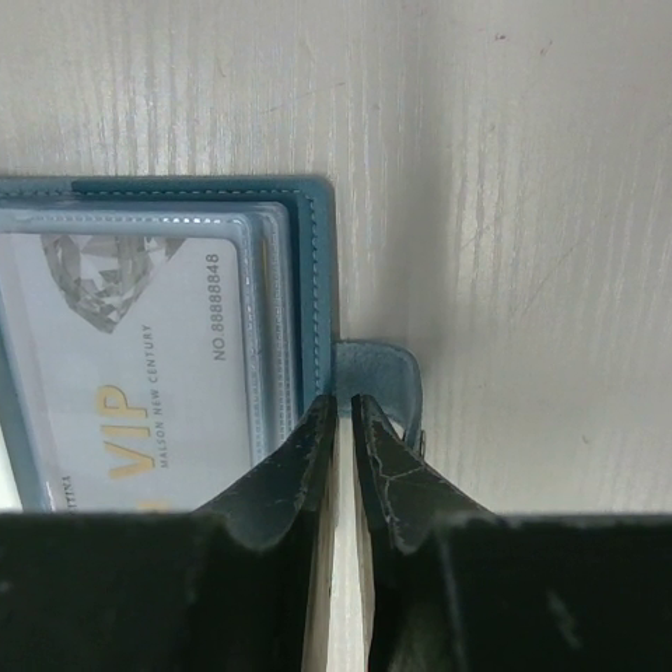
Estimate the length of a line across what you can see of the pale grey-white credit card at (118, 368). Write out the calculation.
Real size ≈ 5.5 cm
Opposite edges: (15, 376), (244, 359)
Size in pixels = √((244 − 15)² + (376 − 359)²) = 230 px
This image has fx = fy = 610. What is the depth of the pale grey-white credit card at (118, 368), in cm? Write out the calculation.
Distance from the camera = focal length × real size ÷ size in pixels = 610 × 5.5 ÷ 230 = 14.6 cm
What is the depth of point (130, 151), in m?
0.134
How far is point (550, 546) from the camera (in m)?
0.033
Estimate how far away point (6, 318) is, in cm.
13.6
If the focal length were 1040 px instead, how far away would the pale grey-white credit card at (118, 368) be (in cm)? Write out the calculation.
Distance from the camera = focal length × real size ÷ size in pixels = 1040 × 5.5 ÷ 230 = 24.9 cm
